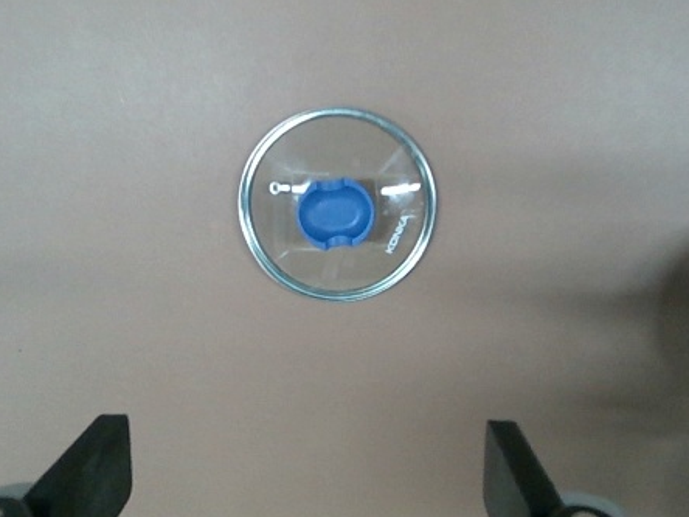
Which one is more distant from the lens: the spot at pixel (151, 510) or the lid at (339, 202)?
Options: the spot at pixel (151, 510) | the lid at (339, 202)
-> the spot at pixel (151, 510)
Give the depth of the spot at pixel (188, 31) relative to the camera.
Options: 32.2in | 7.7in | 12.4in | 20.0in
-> 20.0in
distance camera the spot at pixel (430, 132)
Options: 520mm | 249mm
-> 520mm
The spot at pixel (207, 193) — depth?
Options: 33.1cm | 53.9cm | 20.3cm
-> 53.9cm
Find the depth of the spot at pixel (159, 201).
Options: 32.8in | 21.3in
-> 21.3in
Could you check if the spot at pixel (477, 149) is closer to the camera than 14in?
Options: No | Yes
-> No
